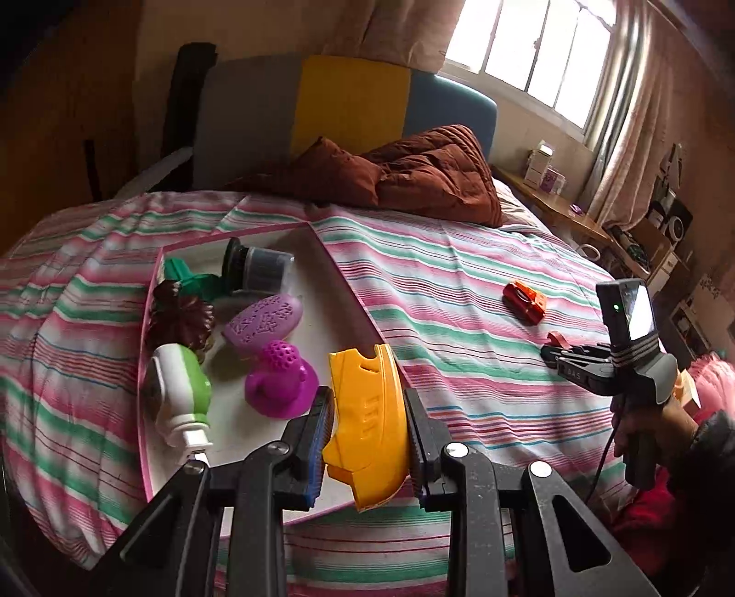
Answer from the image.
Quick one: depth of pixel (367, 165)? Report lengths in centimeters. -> 43.5 cm
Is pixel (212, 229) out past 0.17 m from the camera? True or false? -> True
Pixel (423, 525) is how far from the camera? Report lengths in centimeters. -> 15.1 cm
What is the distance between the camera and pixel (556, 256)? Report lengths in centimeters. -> 52.8 cm
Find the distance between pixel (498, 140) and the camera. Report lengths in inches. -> 42.5 in
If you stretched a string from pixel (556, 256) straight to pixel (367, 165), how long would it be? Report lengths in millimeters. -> 460 mm
